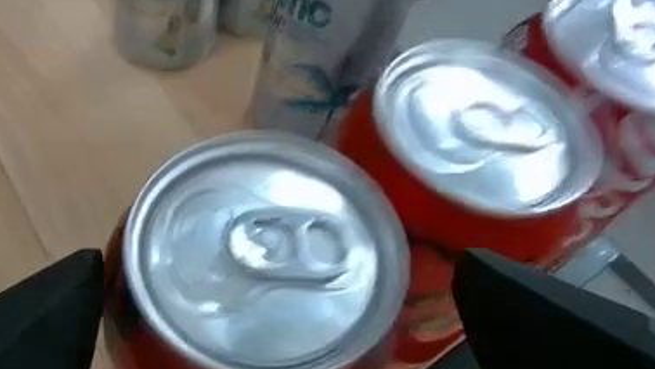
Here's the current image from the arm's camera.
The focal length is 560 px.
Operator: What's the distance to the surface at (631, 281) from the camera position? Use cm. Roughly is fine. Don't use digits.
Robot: One hundred fifty-seven centimetres.
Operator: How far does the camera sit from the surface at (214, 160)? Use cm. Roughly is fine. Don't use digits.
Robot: Eleven centimetres.
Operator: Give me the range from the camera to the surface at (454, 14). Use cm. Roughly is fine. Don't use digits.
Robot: Two hundred twelve centimetres.
